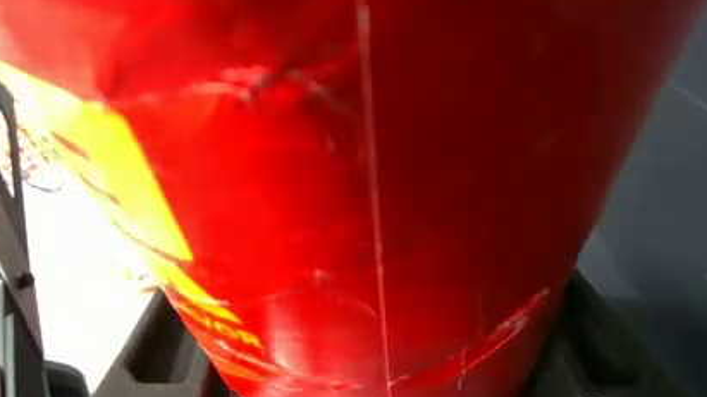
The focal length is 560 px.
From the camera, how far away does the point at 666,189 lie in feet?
0.63

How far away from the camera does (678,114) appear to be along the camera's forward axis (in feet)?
0.67

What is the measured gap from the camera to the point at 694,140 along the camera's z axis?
0.20 meters

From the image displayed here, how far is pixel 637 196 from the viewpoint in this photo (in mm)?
194

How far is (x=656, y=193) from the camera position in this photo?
19.3 centimetres

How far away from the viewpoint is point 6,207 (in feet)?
1.16
